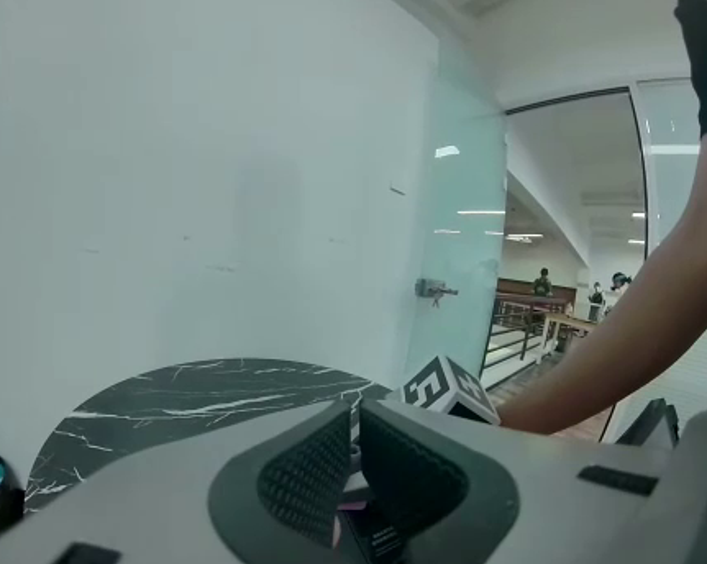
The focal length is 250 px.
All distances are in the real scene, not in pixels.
Find the distance between the spot at <550, 351> and the spot at <230, 212>.

186.0 inches.

Find the distance between the spot at <499, 169> and the spot at <360, 125>.

44.5 inches.

Find the distance between the spot at <394, 243> and the spot at <515, 333>.

122.3 inches.

Judge whether the spot at <499, 169> lies more than 20 inches away from the camera. Yes or no?

Yes.

What depth would a depth sensor at the camera report for the spot at <550, 351>?

133.3 inches.

The spot at <360, 125> is how far from the camera?

34.9 inches.

